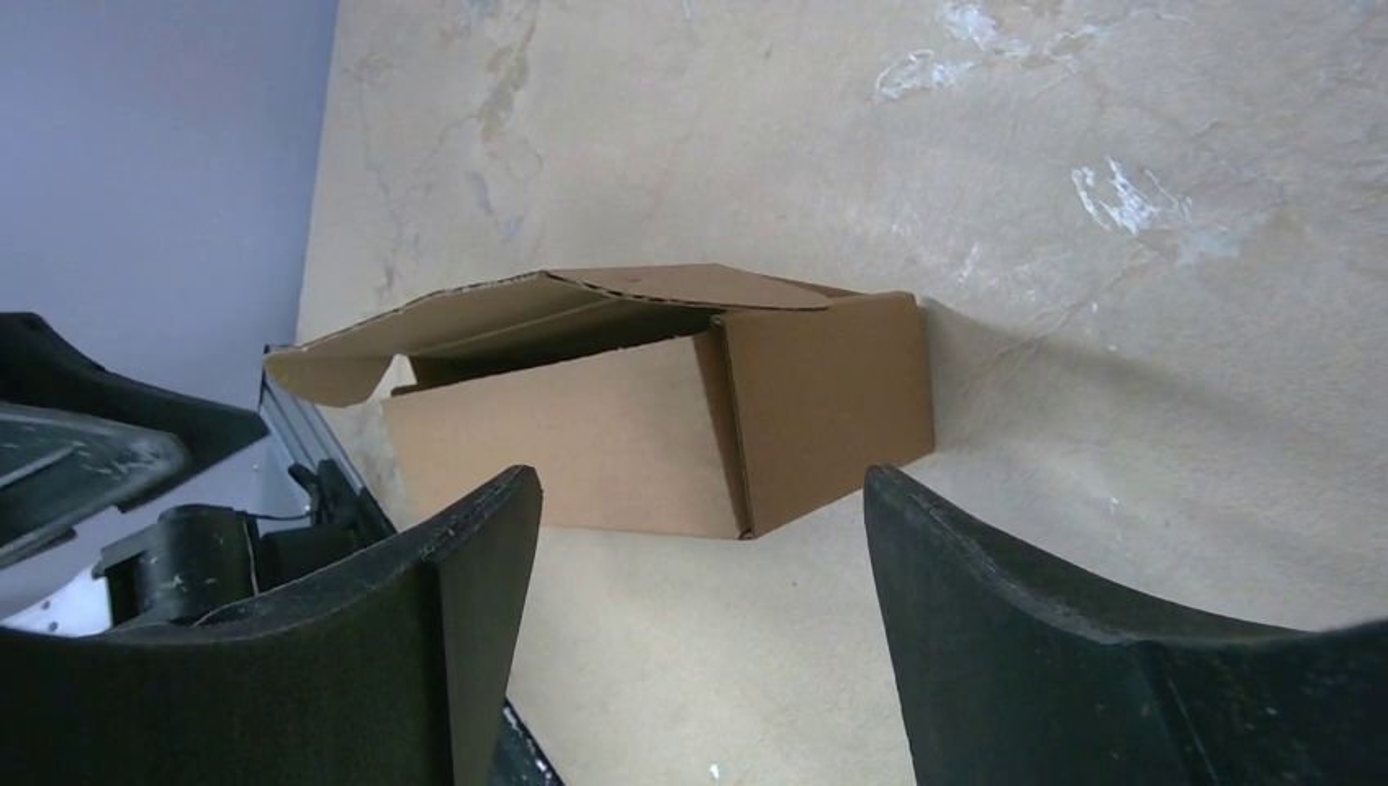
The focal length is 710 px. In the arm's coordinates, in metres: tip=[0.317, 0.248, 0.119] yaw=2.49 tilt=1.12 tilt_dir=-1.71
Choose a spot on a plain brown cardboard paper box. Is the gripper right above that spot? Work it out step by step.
Plain brown cardboard paper box: pixel (701, 392)
Spot straight below the gripper: (768, 470)
Gap right in the picture ~ -0.008 m
Gap up in the picture ~ 0.019 m
Picture right, in the arm's axes = (cos(yaw), sin(yaw)) = (cos(2.49), sin(2.49)) = (-0.795, 0.606)
Picture up, in the arm's axes = (-sin(yaw), cos(yaw)) = (-0.606, -0.795)
Move = gap right * picture right + gap up * picture up = -0.008 * (-0.795, 0.606) + 0.019 * (-0.606, -0.795) = (-0.005, -0.020) m
New position = tip + move = (0.317, 0.248) + (-0.005, -0.020) = (0.312, 0.228) m
Distance to move = sqrt((-0.005)**2 + (-0.020)**2) = 0.021 m
Lined up (within 0.02 m)? 0.021 >= 0.02, so no
